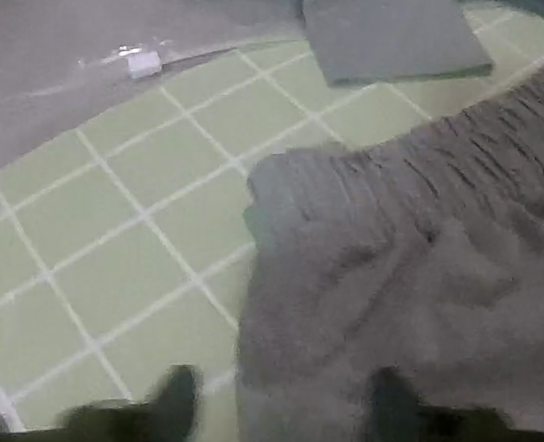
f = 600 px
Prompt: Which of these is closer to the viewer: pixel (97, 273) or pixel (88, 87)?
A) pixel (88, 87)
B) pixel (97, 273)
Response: B)

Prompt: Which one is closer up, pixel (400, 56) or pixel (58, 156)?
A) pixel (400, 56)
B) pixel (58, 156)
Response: B)

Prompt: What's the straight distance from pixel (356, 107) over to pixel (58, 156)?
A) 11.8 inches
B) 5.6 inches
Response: B)

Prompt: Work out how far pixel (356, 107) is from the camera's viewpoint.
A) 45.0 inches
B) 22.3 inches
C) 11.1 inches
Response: C)

